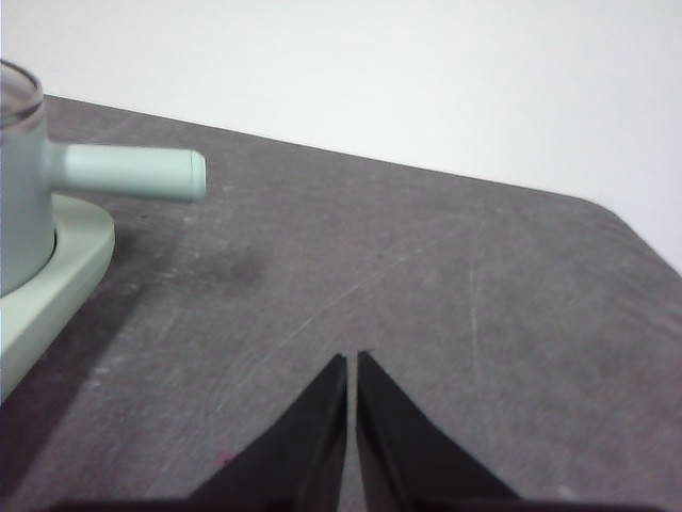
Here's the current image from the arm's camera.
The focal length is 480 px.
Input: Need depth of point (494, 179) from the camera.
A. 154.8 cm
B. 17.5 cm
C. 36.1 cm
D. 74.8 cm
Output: D. 74.8 cm
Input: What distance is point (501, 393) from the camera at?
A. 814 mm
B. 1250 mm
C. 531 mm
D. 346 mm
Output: D. 346 mm
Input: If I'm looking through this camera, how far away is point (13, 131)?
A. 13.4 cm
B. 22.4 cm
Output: B. 22.4 cm
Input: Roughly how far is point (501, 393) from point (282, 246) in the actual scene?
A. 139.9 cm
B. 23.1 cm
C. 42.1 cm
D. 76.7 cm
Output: B. 23.1 cm
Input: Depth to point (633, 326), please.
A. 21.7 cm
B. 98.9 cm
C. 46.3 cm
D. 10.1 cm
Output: C. 46.3 cm
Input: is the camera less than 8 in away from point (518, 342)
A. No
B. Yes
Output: A. No
